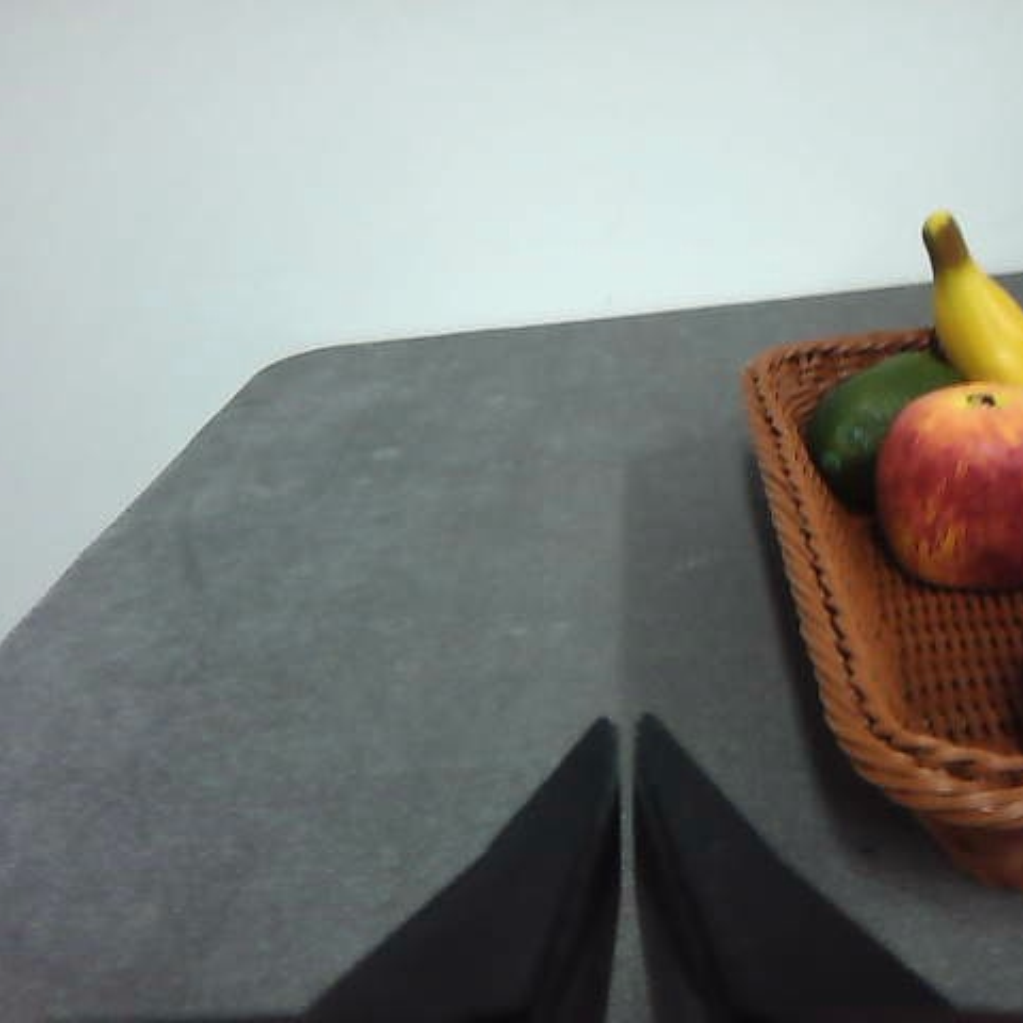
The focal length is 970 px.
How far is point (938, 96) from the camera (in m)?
0.666
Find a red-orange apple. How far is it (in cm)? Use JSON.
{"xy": [979, 459], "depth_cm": 32.2}
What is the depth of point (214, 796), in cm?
31.9
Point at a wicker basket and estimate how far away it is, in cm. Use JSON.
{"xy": [917, 661], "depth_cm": 32.5}
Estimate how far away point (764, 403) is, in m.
0.405
